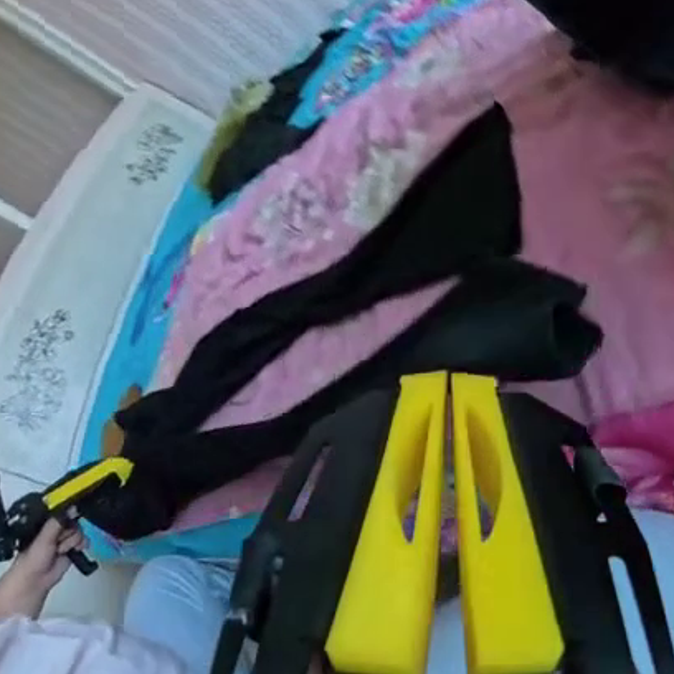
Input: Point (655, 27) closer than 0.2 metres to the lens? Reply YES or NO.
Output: NO
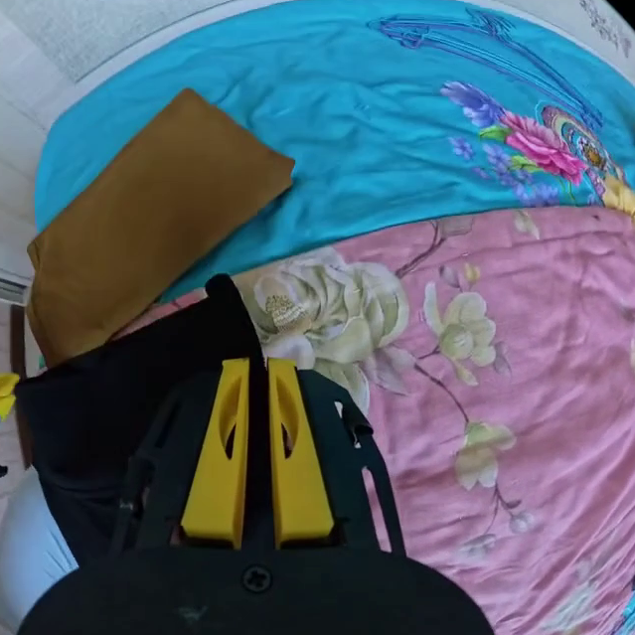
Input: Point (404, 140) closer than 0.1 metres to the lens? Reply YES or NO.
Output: NO
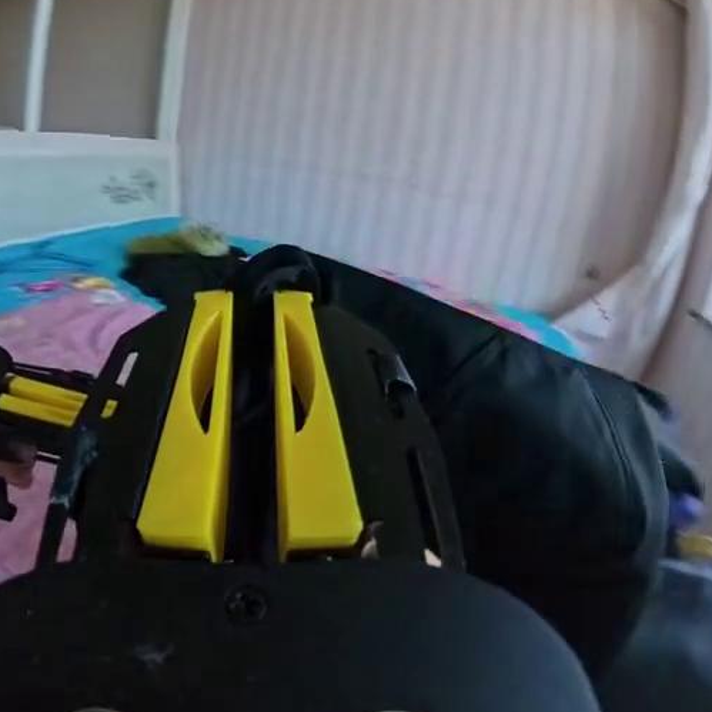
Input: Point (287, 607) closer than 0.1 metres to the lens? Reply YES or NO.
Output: YES
